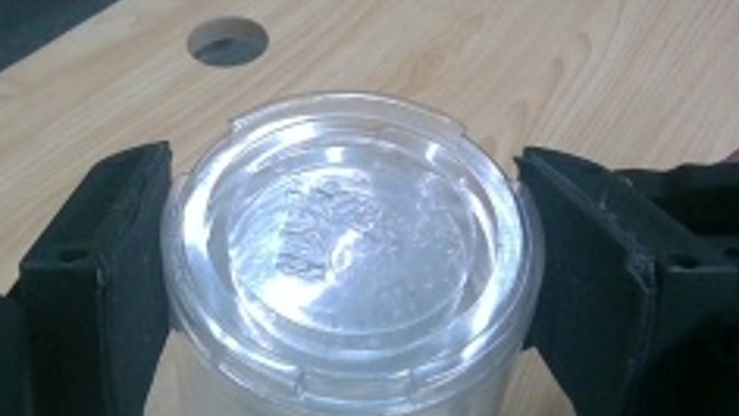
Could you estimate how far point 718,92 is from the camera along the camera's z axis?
1.337 ft

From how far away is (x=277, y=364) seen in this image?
0.263 feet

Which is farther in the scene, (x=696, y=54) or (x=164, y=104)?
(x=696, y=54)

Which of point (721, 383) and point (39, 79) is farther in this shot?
point (39, 79)

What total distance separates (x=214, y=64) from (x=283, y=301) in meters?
0.332

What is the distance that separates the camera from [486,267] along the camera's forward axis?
0.090 m

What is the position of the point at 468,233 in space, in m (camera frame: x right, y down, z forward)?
(0.013, 0.003, 0.094)

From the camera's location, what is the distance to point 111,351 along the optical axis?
0.073m

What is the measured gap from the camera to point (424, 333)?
84 mm

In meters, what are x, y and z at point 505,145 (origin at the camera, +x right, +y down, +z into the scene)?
(0.070, -0.033, 0.368)

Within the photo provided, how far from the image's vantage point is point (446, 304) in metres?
0.087

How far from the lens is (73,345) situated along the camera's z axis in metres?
0.071

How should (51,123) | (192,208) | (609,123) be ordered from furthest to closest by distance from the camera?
(609,123) > (51,123) > (192,208)

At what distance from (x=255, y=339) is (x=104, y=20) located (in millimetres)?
389

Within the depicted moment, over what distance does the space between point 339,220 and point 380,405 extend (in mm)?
26

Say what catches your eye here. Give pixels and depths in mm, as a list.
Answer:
- top cup (346, 229): 94 mm

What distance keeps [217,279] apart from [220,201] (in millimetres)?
12

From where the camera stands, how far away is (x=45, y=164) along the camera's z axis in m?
0.334
